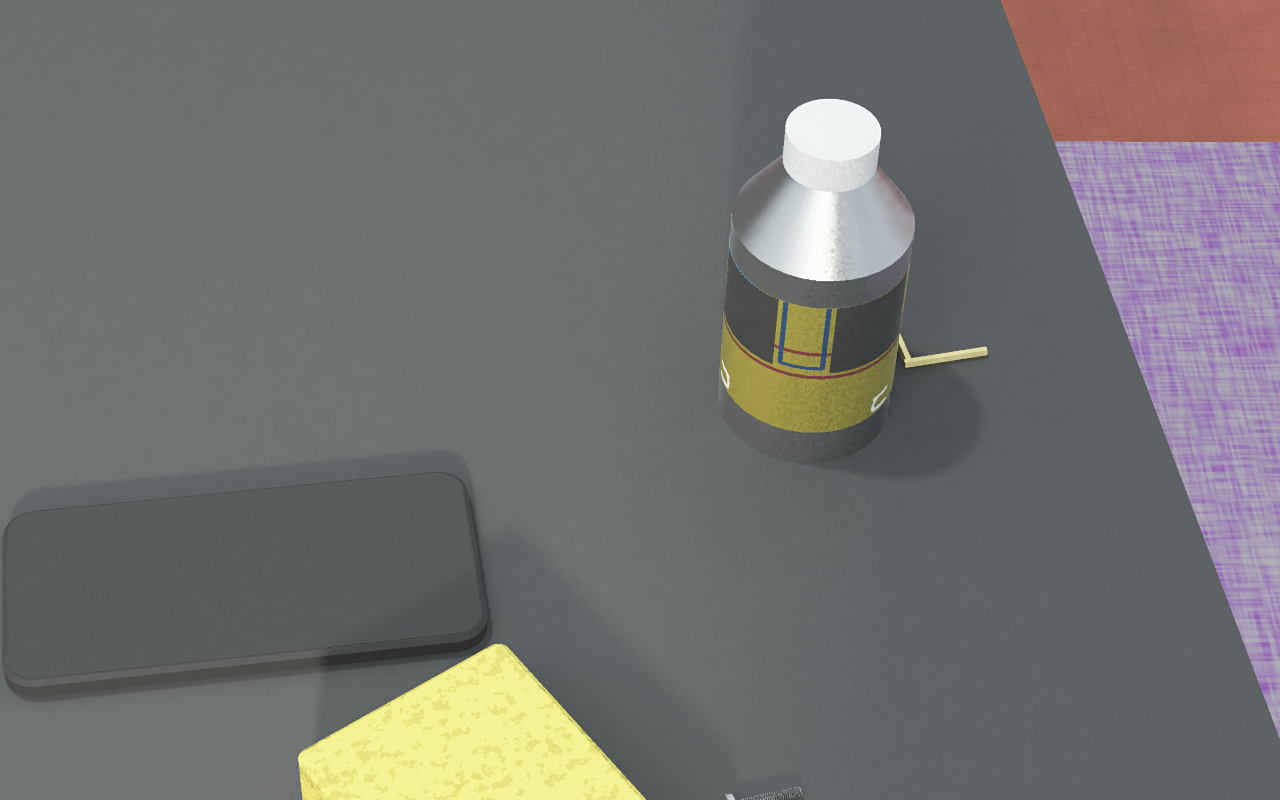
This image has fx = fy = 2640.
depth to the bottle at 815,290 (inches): 33.0
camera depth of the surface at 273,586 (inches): 33.0
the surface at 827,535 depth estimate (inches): 34.3
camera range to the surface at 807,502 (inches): 34.7
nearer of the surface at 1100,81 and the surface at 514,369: surface at 514,369
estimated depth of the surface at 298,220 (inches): 38.2
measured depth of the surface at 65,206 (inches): 38.3
